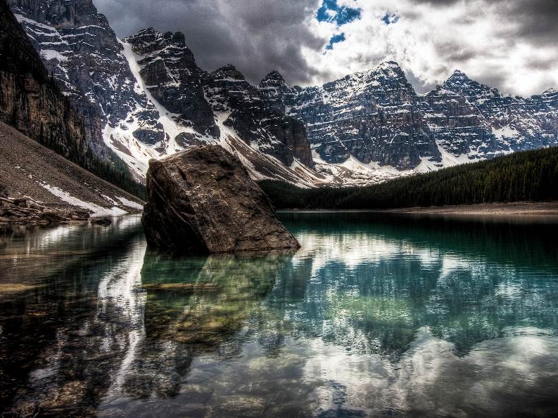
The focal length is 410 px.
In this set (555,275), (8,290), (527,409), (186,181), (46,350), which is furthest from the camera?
(186,181)

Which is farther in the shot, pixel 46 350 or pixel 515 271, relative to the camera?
pixel 515 271

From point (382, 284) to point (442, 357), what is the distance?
801 cm

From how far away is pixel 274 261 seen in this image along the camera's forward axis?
72.1 ft

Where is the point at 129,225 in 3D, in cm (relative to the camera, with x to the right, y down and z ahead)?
(-2096, 240, 5908)

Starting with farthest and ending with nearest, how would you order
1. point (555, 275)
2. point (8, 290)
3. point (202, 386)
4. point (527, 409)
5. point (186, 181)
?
point (186, 181), point (555, 275), point (8, 290), point (202, 386), point (527, 409)

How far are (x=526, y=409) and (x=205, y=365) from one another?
509 cm

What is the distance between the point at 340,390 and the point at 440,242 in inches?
1156

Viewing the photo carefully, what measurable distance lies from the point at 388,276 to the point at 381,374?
1093 centimetres

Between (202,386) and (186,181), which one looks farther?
(186,181)

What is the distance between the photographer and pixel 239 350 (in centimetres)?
810

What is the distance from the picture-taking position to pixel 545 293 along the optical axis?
13.4 metres

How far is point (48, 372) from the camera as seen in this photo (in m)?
7.00

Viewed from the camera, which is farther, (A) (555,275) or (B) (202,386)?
(A) (555,275)

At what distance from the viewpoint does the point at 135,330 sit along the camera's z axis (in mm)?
9574

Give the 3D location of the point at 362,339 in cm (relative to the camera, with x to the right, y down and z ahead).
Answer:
(183, 286, 884)

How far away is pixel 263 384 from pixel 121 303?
725cm

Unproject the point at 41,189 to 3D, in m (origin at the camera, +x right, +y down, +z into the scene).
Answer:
(-44.10, -3.64, 78.84)

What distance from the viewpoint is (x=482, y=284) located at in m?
15.3

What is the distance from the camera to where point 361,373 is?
6.99m

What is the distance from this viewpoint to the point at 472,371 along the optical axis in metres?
6.92

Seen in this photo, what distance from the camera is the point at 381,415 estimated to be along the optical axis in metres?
5.52

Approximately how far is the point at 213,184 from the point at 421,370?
68.8ft
